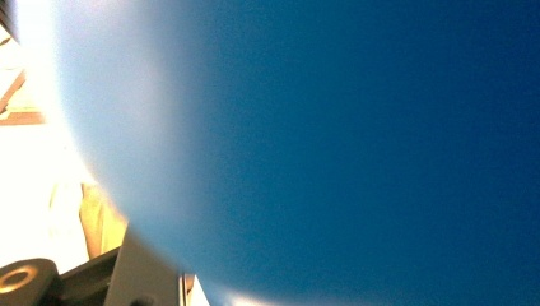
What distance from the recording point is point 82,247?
327 millimetres

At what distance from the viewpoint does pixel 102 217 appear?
0.361 m

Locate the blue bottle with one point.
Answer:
(350, 139)

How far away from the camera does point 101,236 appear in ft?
1.152

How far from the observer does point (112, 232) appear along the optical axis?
1.174 feet

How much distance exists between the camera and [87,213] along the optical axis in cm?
35.9
